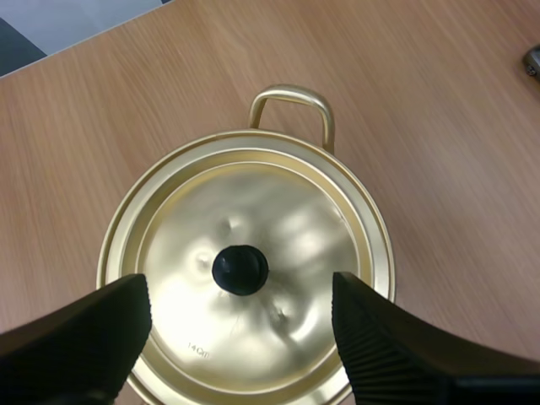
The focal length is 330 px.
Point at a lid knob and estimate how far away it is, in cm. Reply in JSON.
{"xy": [240, 270], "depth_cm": 16.4}
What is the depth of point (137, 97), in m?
0.312
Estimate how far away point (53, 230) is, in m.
0.290
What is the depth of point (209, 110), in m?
0.301
